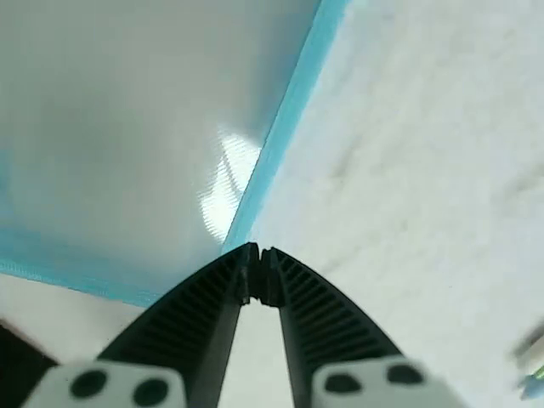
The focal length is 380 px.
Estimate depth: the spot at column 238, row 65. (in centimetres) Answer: 16.4 cm
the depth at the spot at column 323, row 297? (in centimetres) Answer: 10.6 cm
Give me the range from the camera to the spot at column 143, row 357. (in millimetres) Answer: 85 mm
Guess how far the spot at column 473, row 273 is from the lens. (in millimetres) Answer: 214 mm
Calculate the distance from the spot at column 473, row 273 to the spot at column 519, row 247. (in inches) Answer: 1.1 in
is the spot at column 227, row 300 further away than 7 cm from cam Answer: Yes
